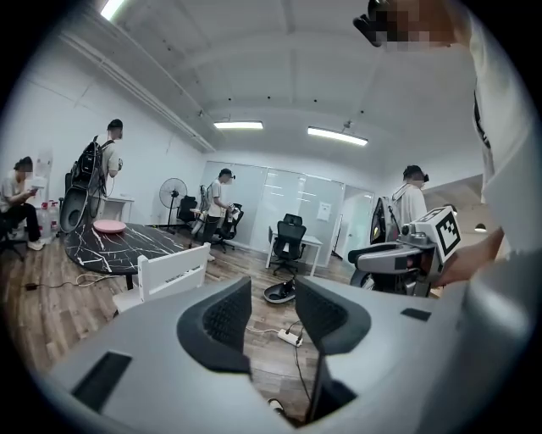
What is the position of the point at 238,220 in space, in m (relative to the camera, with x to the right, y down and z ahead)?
(-0.756, 0.098, 2.815)

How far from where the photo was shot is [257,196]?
3.400 m

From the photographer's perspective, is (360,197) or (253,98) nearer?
(253,98)

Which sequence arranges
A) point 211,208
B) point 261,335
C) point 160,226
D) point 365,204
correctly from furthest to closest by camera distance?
1. point 365,204
2. point 160,226
3. point 211,208
4. point 261,335

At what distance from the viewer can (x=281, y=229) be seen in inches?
86.92

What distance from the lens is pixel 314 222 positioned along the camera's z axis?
3198 millimetres

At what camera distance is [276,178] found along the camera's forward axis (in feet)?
11.036

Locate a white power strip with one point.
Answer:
(290, 336)

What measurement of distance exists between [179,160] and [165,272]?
12.330 feet

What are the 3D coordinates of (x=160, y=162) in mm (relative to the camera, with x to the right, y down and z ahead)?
(-2707, -1317, 2384)

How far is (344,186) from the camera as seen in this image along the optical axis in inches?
124.05

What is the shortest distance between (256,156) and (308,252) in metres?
3.009

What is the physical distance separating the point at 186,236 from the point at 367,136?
5.378m

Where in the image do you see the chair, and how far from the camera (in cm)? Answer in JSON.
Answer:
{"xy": [174, 272], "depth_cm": 39.4}

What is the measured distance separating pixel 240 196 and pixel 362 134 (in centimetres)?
374.2

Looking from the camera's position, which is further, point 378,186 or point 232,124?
point 378,186

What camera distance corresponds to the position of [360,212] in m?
3.320

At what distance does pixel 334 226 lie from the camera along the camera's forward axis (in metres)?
3.133

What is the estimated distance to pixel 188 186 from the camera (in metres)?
3.435
